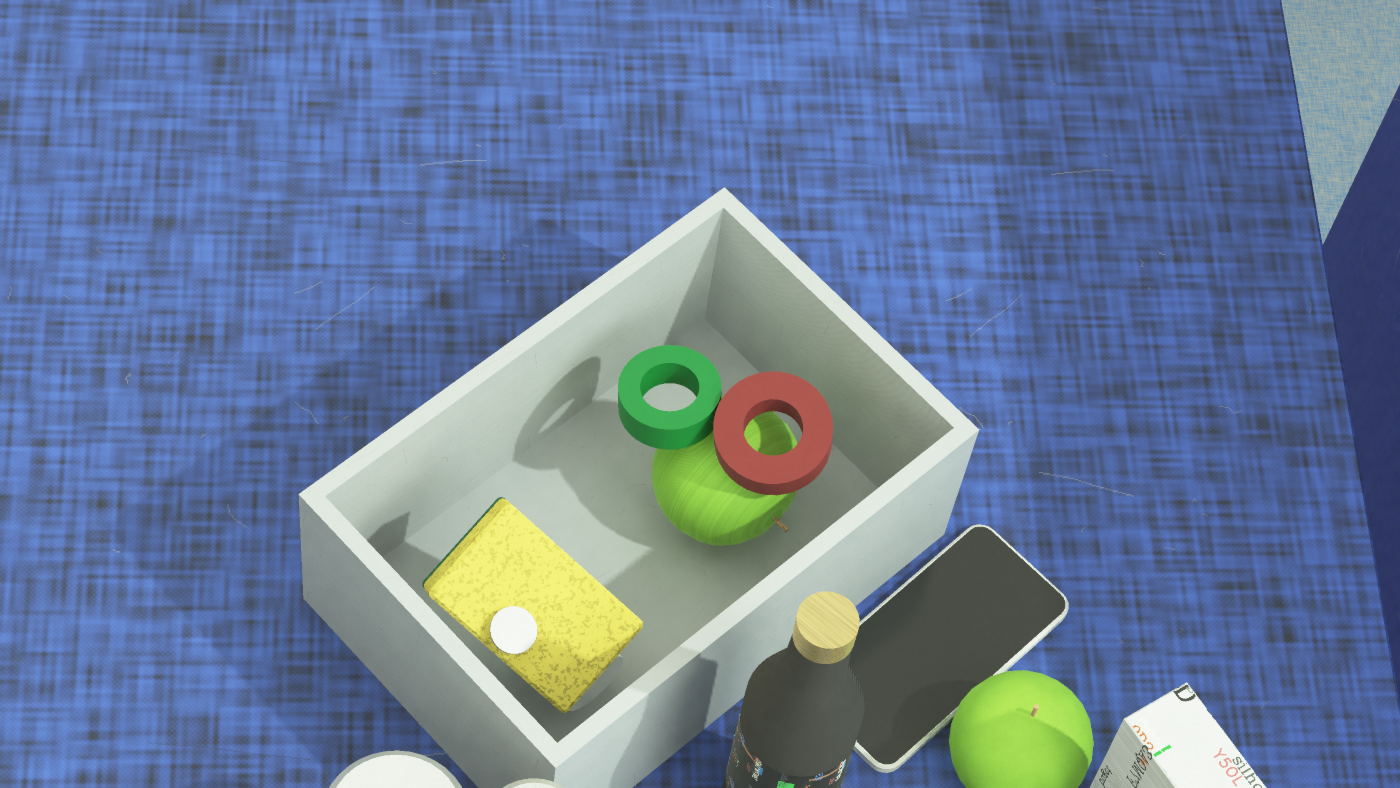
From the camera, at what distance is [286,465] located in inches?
69.10

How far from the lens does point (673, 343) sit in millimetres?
1814

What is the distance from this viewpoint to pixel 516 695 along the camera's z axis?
1.694 meters

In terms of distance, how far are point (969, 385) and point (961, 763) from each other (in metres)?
0.261

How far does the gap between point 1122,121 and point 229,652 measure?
25.29 inches

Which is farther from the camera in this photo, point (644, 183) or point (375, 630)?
point (644, 183)

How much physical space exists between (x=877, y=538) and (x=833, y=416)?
11.6 cm

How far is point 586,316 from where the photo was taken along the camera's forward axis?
1.694 meters

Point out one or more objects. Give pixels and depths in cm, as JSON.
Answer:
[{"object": "sponge", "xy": [543, 589], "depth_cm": 162.8}, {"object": "phone", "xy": [946, 641], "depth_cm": 172.7}]

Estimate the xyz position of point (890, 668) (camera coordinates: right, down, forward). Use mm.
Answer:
(104, 150, 1716)

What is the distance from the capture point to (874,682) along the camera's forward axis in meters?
1.711

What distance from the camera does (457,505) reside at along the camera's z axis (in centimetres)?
174.9

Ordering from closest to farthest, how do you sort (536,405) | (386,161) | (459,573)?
(459,573) → (536,405) → (386,161)

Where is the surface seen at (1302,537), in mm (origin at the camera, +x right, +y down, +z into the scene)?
(344, 82, 1790)

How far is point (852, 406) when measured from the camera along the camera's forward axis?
1.744m

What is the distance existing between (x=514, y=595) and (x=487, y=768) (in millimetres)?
93

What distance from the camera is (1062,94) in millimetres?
1933

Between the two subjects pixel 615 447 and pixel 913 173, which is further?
pixel 913 173
